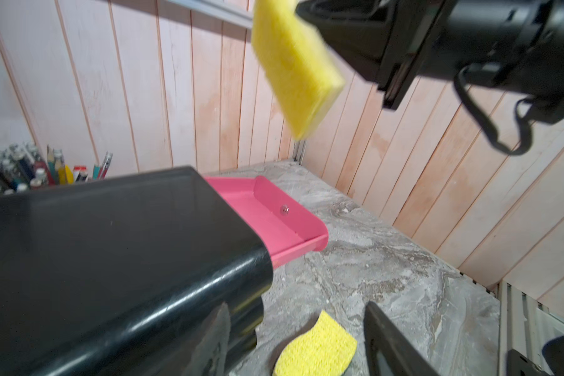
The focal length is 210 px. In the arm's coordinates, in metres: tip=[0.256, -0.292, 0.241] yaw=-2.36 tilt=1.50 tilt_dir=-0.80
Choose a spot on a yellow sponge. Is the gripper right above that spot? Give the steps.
Yellow sponge: pixel (292, 65)
Going straight down, the gripper lands: below the picture
Error right in the picture ≈ -0.022 m
Error up in the picture ≈ 0.139 m
Picture right, in the arm's axes = (cos(yaw), sin(yaw)) = (cos(-2.36), sin(-2.36)) = (-0.710, -0.704)
Picture up, in the arm's axes = (-sin(yaw), cos(yaw)) = (0.704, -0.710)
Move = error right × picture right + error up × picture up = -0.022 × (-0.710, -0.704) + 0.139 × (0.704, -0.710) = (0.113, -0.083) m
Goal = tip + move = (0.256, -0.292) + (0.113, -0.083) = (0.369, -0.375) m
Distance to move = √(0.113² + (-0.083)²) = 0.140 m
Lined up (within 0.02 m)? 0.140 ≥ 0.02, so no
